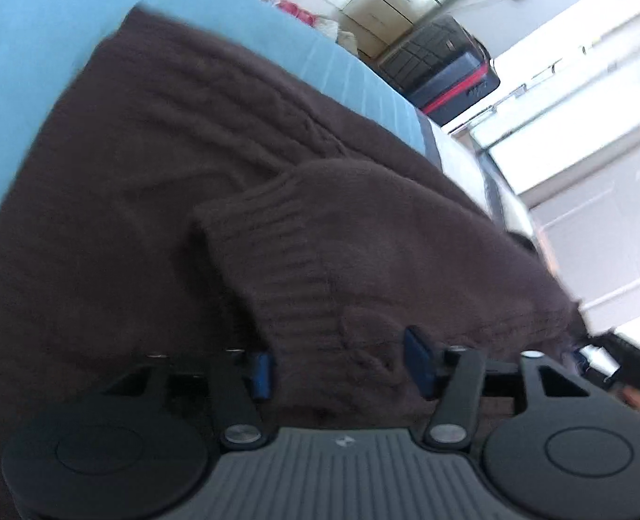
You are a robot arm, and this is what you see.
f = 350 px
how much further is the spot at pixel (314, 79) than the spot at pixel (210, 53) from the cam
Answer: by 13.3cm
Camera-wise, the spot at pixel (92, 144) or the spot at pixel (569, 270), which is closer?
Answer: The nearer one is the spot at pixel (92, 144).
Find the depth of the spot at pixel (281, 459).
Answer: The spot at pixel (281, 459) sits about 5.7cm away.
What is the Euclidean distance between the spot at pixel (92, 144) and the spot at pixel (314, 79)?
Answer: I'd say 23.7cm.
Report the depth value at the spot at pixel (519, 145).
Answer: It's roughly 238.7cm from the lens.
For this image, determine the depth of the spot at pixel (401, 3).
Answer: The camera is 138.2cm from the spot at pixel (401, 3).
